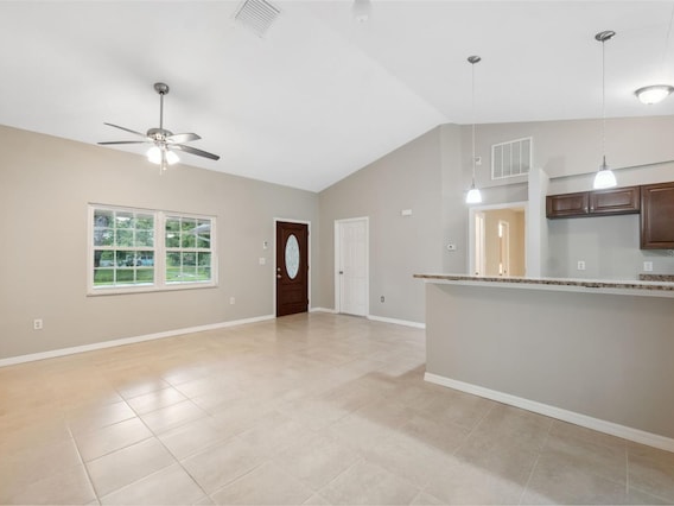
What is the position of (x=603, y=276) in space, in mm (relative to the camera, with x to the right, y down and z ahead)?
(3458, 300, 4223)

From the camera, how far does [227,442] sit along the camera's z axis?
2.21 m

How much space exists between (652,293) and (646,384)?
0.63 meters

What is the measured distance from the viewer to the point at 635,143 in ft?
13.1

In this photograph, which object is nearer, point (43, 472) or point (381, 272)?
point (43, 472)

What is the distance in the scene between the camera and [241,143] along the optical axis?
16.1 ft

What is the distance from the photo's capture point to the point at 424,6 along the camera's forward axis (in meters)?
2.55

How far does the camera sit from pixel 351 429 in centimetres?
239

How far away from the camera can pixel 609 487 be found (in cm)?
181

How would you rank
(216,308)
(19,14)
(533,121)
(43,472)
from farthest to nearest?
(216,308) → (533,121) → (19,14) → (43,472)

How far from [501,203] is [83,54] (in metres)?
5.46

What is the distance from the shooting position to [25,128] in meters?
3.84

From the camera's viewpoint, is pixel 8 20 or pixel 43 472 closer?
pixel 43 472

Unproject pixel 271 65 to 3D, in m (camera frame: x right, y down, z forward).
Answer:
(-0.71, -1.99, 3.36)

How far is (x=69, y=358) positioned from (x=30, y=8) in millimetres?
3763

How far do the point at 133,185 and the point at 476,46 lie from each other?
4.78 m

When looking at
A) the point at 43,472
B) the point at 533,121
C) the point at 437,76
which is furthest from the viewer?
the point at 533,121

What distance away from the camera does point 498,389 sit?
2873 millimetres

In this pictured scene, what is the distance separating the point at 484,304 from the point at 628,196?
8.65ft

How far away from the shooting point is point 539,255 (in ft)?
14.0

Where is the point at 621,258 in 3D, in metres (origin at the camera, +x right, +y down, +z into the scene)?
(3.57, 0.07, 4.09)

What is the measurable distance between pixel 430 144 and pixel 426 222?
1361 mm
